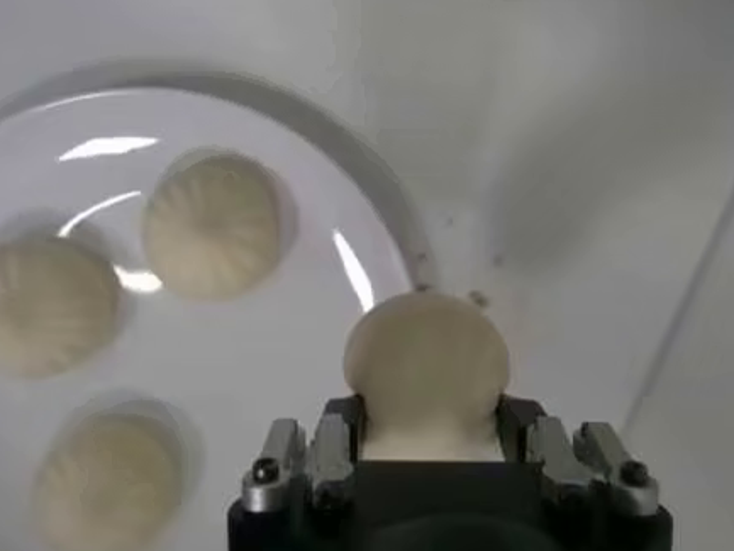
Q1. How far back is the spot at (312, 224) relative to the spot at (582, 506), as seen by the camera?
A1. 24.6cm.

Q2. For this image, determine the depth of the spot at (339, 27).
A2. 38.2cm.

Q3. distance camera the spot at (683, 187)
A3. 43.4cm.

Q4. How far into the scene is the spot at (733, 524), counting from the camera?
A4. 31.2cm.

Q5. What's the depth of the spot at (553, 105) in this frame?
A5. 41.0cm.

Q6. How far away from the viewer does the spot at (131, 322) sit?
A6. 39.0cm.

